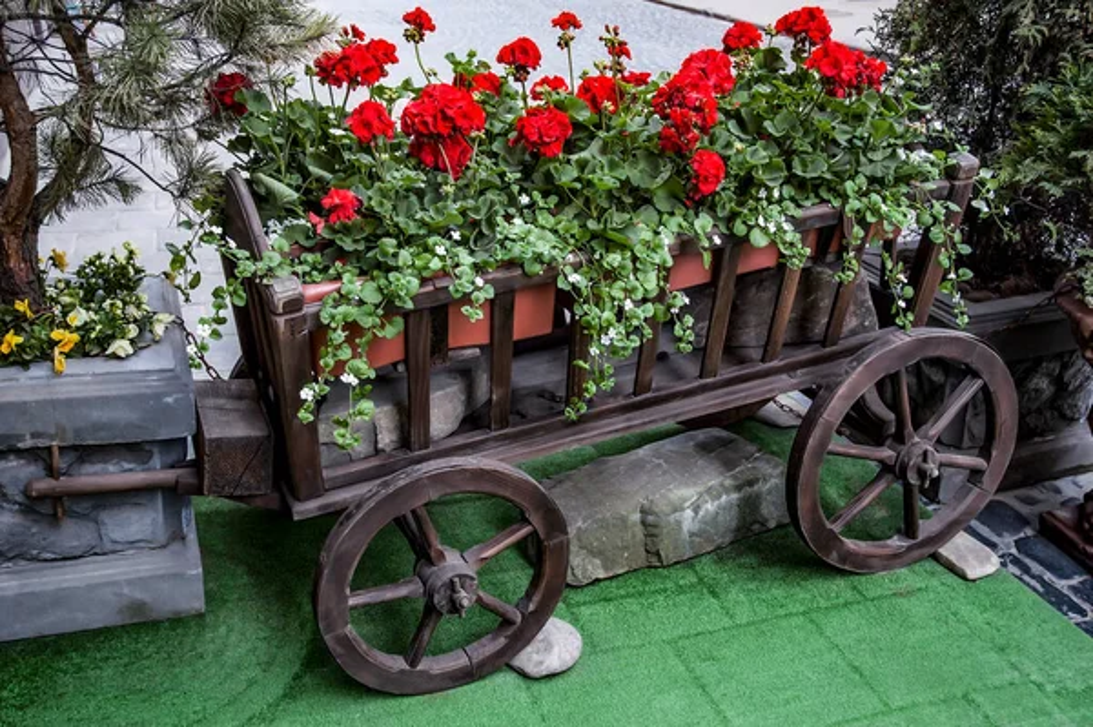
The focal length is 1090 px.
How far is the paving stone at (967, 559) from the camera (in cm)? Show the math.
Opposite edges: (946, 542), (992, 574)
Actual size ≈ 15.3 cm
Size in pixels = √((992 - 946)² + (574 - 542)²) = 56 px
Depth = focal length × actual size / size in pixels = 1090 × 15.3 / 56 = 297.8 cm
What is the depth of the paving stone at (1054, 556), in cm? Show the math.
Opposite edges: (1026, 536), (1091, 577)
Actual size ≈ 22.0 cm
Size in pixels = √((1091 - 1026)² + (577 - 536)²) = 77 px
Depth = focal length × actual size / size in pixels = 1090 × 22.0 / 77 = 311.4 cm
